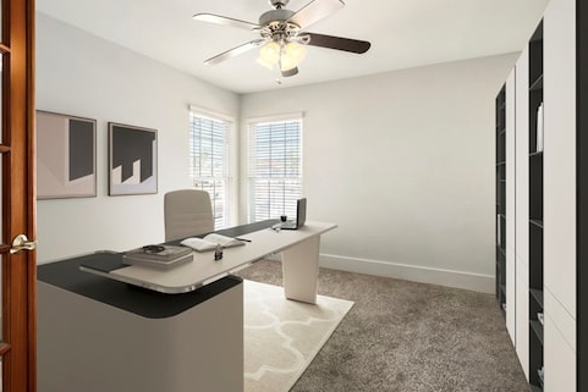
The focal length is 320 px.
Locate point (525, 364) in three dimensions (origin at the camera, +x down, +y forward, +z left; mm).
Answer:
(1044, 2193, -1433)

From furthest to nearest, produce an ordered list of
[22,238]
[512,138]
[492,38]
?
[492,38] > [512,138] > [22,238]

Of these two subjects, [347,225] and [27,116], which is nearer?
[27,116]

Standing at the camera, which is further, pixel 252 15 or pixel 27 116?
pixel 252 15

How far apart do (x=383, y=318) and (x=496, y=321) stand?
0.97m

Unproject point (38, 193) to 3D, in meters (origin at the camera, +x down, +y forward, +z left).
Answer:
(-0.02, 2.42, 2.09)

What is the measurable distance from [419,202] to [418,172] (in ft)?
1.19

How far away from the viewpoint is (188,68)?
3763mm

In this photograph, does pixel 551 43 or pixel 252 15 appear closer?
pixel 551 43

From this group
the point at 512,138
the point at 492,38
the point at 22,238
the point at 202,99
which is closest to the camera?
the point at 22,238

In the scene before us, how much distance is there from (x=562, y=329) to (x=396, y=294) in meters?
2.24

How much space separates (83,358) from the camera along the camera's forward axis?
144 centimetres

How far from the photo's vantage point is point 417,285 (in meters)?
3.96

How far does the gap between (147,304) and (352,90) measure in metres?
3.76

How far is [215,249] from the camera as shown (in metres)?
1.94

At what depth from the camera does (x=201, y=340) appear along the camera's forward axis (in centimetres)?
141

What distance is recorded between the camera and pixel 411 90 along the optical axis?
3967 millimetres

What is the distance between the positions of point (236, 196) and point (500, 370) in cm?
381

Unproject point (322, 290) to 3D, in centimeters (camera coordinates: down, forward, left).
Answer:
(105, 373, -30)

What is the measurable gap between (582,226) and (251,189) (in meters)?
4.22

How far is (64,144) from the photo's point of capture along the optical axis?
2.61m

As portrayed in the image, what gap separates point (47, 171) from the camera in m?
2.48

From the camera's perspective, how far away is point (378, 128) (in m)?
4.18
